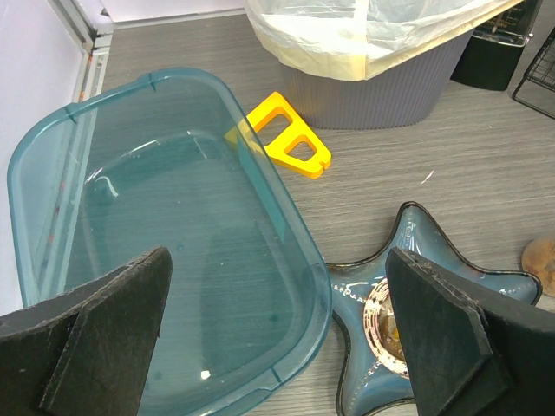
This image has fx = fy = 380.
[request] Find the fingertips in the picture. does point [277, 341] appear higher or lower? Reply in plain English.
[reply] In the picture, point [277, 341] appears lower than the fingertips.
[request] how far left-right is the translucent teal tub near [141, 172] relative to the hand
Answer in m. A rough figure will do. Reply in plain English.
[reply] In the left-right direction, the translucent teal tub near [141, 172] is displaced from the claw by 0.19 m left.
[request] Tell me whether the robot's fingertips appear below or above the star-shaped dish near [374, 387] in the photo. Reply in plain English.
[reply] The robot's fingertips appear above the star-shaped dish near [374, 387] in the photo.
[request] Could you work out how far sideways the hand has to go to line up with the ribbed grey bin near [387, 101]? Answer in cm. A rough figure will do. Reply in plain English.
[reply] In the left-right direction, the ribbed grey bin near [387, 101] is displaced from the claw by 11 cm right.
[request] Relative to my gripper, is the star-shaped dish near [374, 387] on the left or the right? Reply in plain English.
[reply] The star-shaped dish near [374, 387] is positioned to the gripper's right.
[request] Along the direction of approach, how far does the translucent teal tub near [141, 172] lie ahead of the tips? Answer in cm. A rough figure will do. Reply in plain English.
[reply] To be level with the translucent teal tub near [141, 172], the gripper must still advance 26 cm.
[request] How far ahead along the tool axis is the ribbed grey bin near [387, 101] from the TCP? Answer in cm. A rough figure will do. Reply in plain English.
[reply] The gripper's remaining advance to be level with the ribbed grey bin near [387, 101] is 29 cm.
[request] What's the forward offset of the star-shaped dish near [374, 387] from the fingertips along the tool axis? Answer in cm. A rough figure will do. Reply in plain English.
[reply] The approach depth from the fingertips to the star-shaped dish near [374, 387] is about 1 cm.
